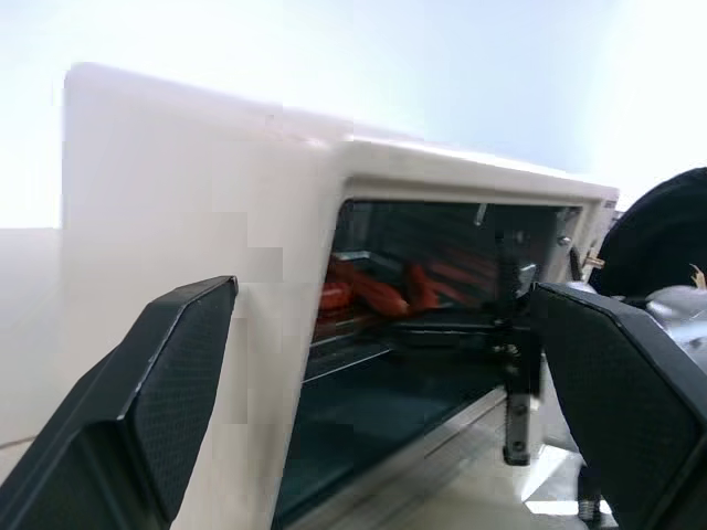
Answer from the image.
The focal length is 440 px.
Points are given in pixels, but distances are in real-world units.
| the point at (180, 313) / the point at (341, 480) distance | 17 centimetres |
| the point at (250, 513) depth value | 13 centimetres |
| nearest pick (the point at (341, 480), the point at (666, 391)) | The point at (666, 391) |
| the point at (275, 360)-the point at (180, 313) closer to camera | The point at (180, 313) |
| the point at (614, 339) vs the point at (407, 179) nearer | The point at (614, 339) |
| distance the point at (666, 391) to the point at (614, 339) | 1 centimetre |
